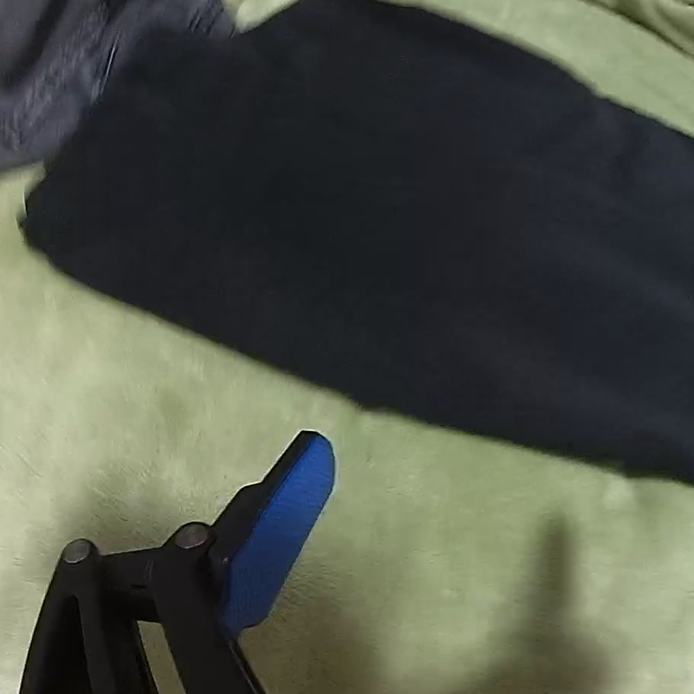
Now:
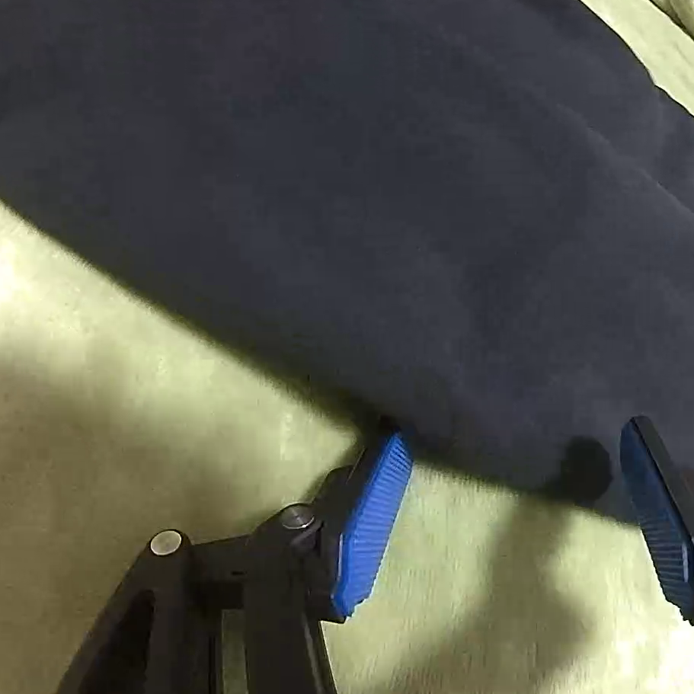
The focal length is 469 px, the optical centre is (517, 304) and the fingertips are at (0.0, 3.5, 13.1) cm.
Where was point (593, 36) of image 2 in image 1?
[530, 73]
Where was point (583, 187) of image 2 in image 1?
[534, 217]
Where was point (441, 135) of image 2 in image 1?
[399, 197]
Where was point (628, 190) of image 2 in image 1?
[579, 210]
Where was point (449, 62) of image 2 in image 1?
[398, 132]
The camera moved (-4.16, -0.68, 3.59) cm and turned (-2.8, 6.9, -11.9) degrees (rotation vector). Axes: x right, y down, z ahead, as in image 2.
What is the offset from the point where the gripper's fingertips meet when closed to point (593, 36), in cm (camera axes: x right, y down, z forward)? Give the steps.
In image 1: (530, 73)
Lens distortion: significant, but it mostly cancels in the depth
With the camera's turn undone = (530, 73) rotated by (2.8, -6.9, 11.9) degrees = (524, 47)
Disparity in x = 524 − 593 = -69 px
Pixels from centre = 524 − 517 = 7 px
Depth = (focal length × move right − pixels from centre × move ahead) / disparity = (469 × (-4.16) − 7 × 3.59) / (-69) = (-1951.04 − 25.13) / (-69) = -1976.17 / (-69) = 28.6 cm
Right of the camera ≈ 5.3 cm
Down from the camera ≈ -18.7 cm
From the fingertips = (right, down, depth) − fingertips = (5.3, -18.7, 28.6) − (0.0, 3.5, 13.1) = (5.3, -22.2, 15.5) cm
Is that point where the fingertips would close? no
